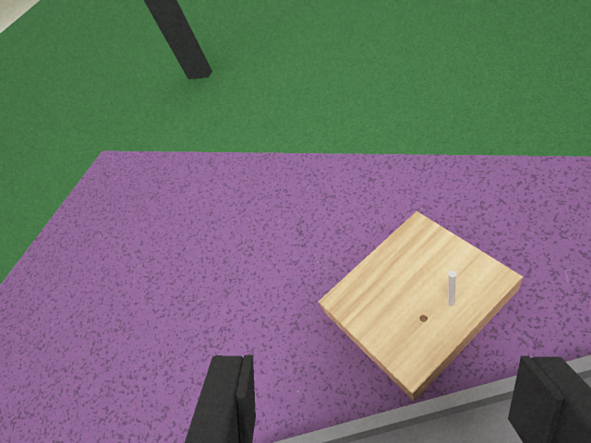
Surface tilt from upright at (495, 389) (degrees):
89
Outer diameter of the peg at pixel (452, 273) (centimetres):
0.4
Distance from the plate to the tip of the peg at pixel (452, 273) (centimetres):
4.0
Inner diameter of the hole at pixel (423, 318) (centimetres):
0.5
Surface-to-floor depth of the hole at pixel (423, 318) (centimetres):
0.6
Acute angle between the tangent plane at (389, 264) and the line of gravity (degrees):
90
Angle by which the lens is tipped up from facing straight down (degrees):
41
